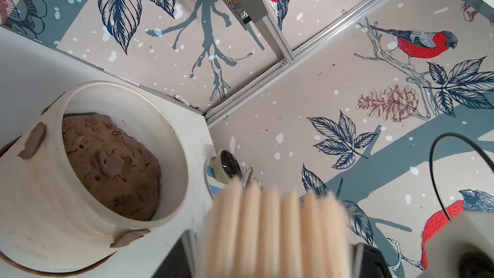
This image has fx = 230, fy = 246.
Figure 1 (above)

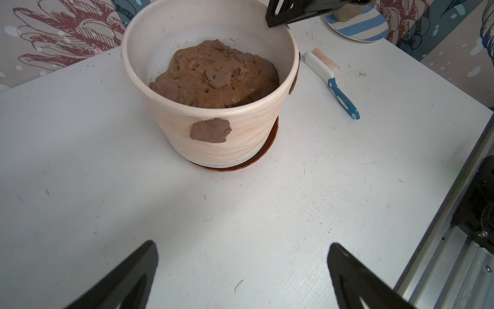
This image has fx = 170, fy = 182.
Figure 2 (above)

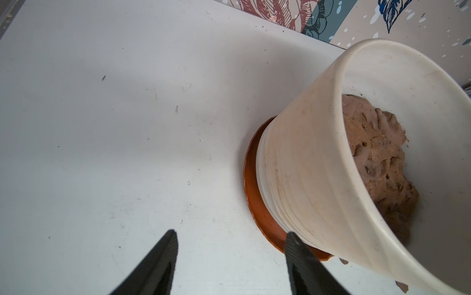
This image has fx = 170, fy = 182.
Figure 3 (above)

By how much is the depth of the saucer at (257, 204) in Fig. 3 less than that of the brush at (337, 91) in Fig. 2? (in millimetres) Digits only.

155

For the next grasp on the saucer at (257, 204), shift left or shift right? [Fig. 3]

right

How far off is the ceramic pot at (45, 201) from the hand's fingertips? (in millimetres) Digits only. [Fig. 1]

252

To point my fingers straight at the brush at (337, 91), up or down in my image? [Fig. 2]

up

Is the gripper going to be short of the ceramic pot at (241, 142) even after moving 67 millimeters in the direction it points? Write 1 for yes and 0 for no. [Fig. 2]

1

